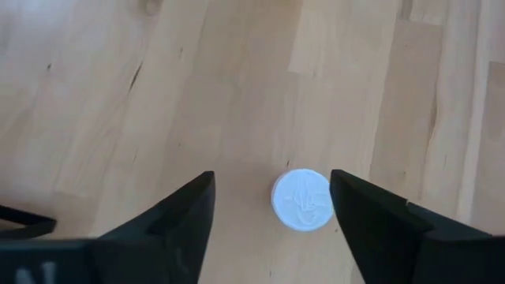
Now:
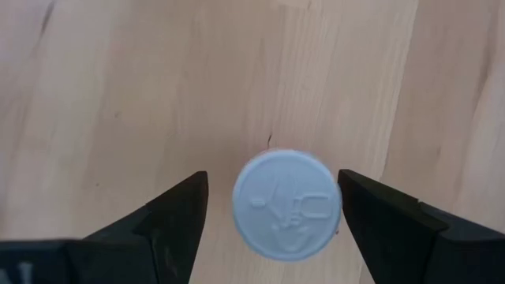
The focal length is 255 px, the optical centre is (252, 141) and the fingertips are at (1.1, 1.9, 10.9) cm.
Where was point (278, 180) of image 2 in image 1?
[299, 186]
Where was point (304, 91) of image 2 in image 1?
[311, 133]
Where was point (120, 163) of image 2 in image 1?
[181, 178]
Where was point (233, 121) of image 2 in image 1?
[262, 151]
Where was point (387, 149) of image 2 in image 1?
[368, 172]
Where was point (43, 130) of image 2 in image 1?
[129, 152]
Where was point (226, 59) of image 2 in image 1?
[258, 108]
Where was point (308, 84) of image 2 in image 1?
[314, 128]
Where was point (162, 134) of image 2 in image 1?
[212, 158]
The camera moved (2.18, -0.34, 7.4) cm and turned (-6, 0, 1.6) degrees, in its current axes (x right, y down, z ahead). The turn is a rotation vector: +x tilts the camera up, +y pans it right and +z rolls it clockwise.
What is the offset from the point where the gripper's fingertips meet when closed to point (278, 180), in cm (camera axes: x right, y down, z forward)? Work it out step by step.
Match in image 1: (299, 186)
Lens distortion: small
With the camera's turn undone = (299, 186) rotated by (6, 0, -1.6) degrees = (299, 158)
Disparity in y = 158 - 180 = -22 px
Pixels from centre = 158 - 141 = 17 px
Depth = (focal length * move down - pixels from centre * move ahead) / disparity = (255 * (-0.34) - 17 * 7.4) / (-22) = (-86.7 - 125.8) / (-22) = -212.5 / (-22) = 9.7 cm
Right of the camera = (x - centre x) * depth / focal length = (278 - 252) * 9.7 / 255 = 1.0 cm
Down from the camera = (y - centre y) * depth / focal length = (180 - 141) * 9.7 / 255 = 1.5 cm
From the fingertips = (right, down, depth) - fingertips = (1.0, 1.5, 9.7) - (1.1, 1.9, 10.9) = (-0.1, -0.4, -1.2) cm
Is that point where the fingertips would close? yes
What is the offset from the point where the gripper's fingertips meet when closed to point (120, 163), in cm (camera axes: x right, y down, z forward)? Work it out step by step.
Match in image 1: (181, 178)
Lens distortion: small
With the camera's turn undone = (181, 178) rotated by (6, 0, -1.6) degrees = (182, 153)
Disparity in x = 182 - 120 = 62 px
Pixels from centre = 182 - 252 = -70 px
Depth = (focal length * move right - pixels from centre * move ahead) / disparity = (255 * 2.18 - (-70) * 7.4) / 62 = (555.9 - (-518)) / 62 = 1073.9 / 62 = 17.3 cm
Right of the camera = (x - centre x) * depth / focal length = (120 - 252) * 17.3 / 255 = -9.0 cm
Down from the camera = (y - centre y) * depth / focal length = (163 - 141) * 17.3 / 255 = 1.5 cm
From the fingertips = (right, down, depth) - fingertips = (-9.0, 1.5, 17.3) - (1.1, 1.9, 10.9) = (-10.1, -0.4, 6.4) cm
Is that point where the fingertips would close? no
